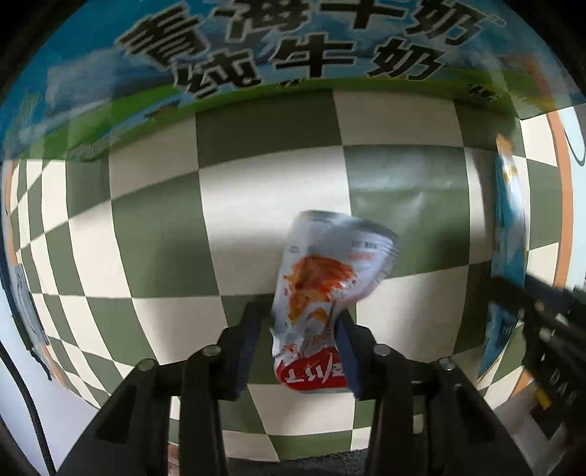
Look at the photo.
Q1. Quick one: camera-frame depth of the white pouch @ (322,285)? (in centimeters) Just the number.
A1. 9.7

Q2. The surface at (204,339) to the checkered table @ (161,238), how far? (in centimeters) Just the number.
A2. 6.1

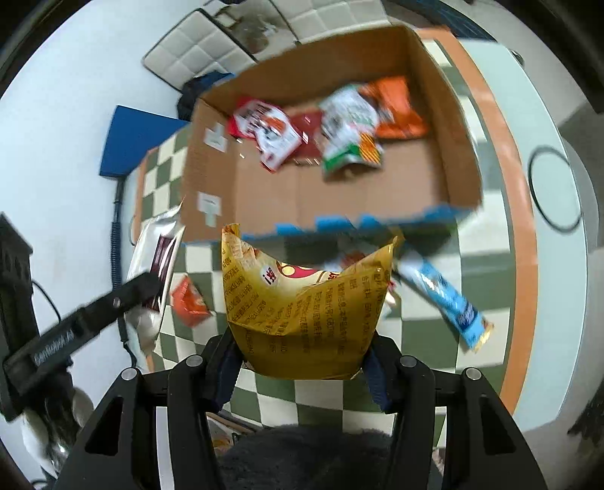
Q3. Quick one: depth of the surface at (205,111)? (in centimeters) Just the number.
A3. 29.5

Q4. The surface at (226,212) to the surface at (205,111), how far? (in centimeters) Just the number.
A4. 17.4

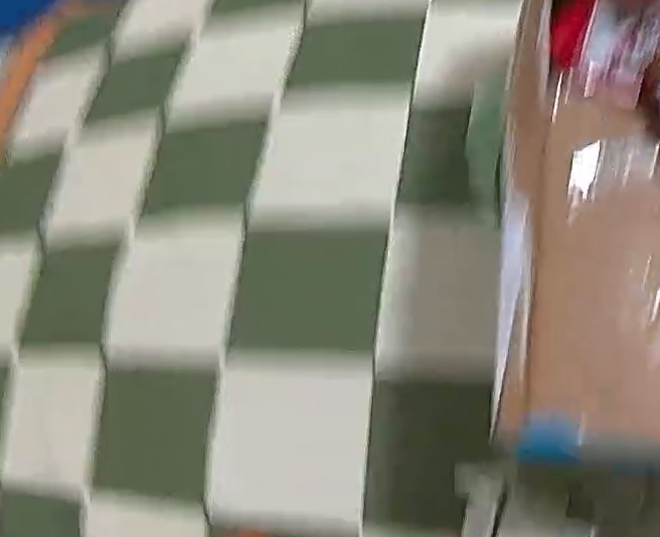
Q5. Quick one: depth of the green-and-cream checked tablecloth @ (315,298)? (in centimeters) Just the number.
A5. 29.0

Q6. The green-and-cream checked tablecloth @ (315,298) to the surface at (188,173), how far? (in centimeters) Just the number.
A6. 11.5

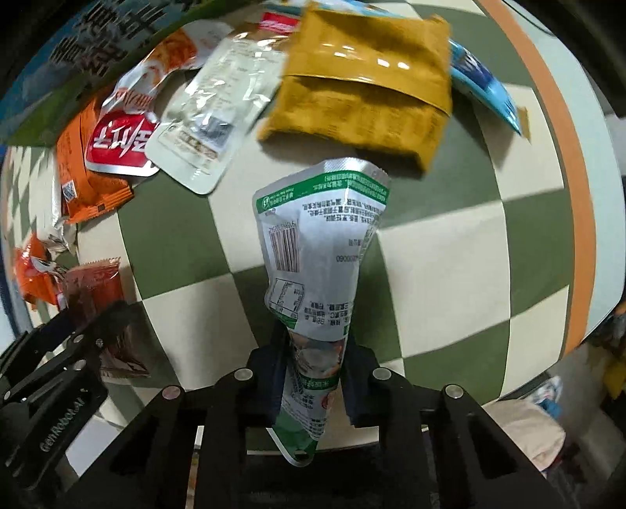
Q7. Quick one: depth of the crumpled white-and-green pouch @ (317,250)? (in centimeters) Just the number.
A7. 7.5

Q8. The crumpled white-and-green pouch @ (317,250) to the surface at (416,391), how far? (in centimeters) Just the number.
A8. 6.0

